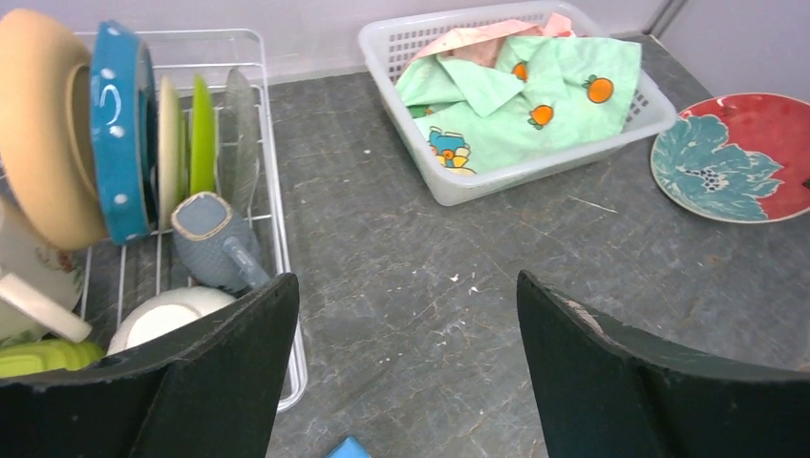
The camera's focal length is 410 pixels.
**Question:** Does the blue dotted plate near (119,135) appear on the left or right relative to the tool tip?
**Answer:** Left.

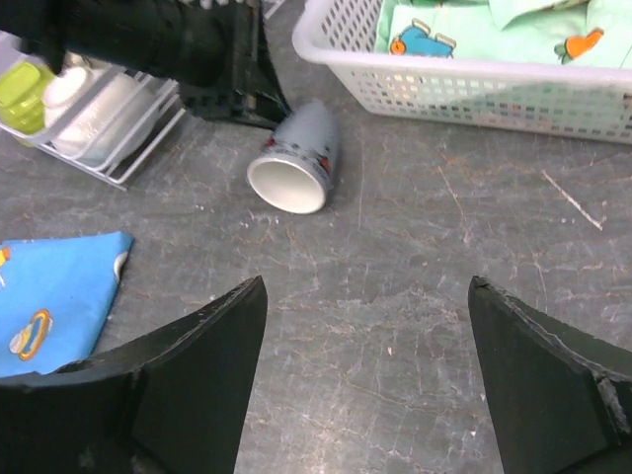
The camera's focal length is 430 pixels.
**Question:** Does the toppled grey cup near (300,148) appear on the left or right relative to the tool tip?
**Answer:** Left.

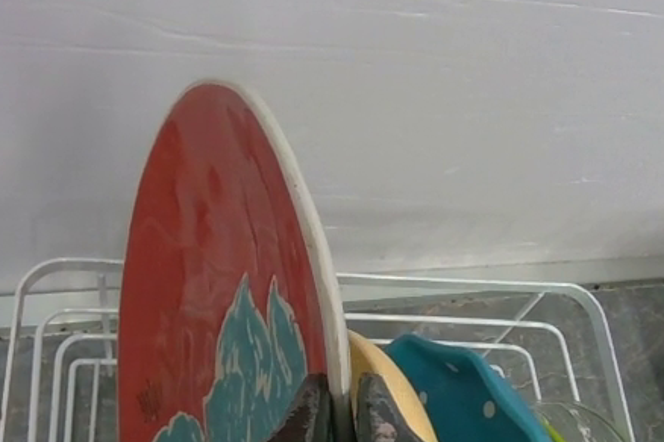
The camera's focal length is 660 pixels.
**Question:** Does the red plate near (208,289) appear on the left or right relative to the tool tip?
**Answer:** Left.

